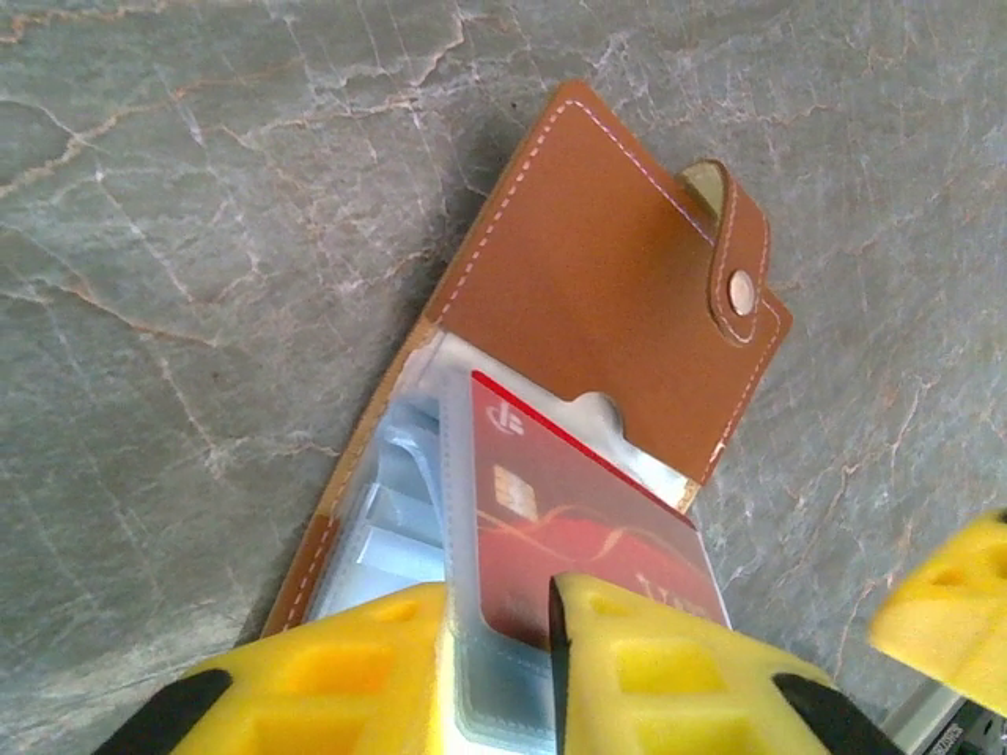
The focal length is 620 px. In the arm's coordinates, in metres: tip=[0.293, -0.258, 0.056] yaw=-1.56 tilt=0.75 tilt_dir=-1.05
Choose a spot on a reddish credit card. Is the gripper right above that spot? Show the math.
Reddish credit card: pixel (557, 510)
Going straight down, the gripper lands at: (503, 608)
Error right in the image ≈ 0.024 m
Error up in the image ≈ 0.007 m
Image right, in the arm's axes = (cos(yaw), sin(yaw)) = (cos(-1.56), sin(-1.56)) = (0.011, -1.000)
Image up, in the arm's axes = (-sin(yaw), cos(yaw)) = (1.000, 0.011)
Move = error right × image right + error up × image up = 0.024 × (0.011, -1.000) + 0.007 × (1.000, 0.011) = (0.007, -0.024) m
Goal = tip + move = (0.293, -0.258) + (0.007, -0.024) = (0.300, -0.282) m
Length of the move = √(0.007² + (-0.024)²) = 0.025 m
Lined up (within 0.02 m)? 0.025 ≥ 0.02, so no
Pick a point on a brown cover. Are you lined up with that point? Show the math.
Brown cover: pixel (595, 263)
Going straight down, the gripper lands at: (503, 608)
Error right in the image ≈ 0.049 m
Error up in the image ≈ 0.054 m
Image right, in the arm's axes = (cos(yaw), sin(yaw)) = (cos(-1.56), sin(-1.56)) = (0.011, -1.000)
Image up, in the arm's axes = (-sin(yaw), cos(yaw)) = (1.000, 0.011)
Move = error right × image right + error up × image up = 0.049 × (0.011, -1.000) + 0.054 × (1.000, 0.011) = (0.055, -0.048) m
Goal = tip + move = (0.293, -0.258) + (0.055, -0.048) = (0.348, -0.306) m
Length of the move = √(0.055² + (-0.048)²) = 0.073 m
Lined up (within 0.02 m)? 0.073 ≥ 0.02, so no
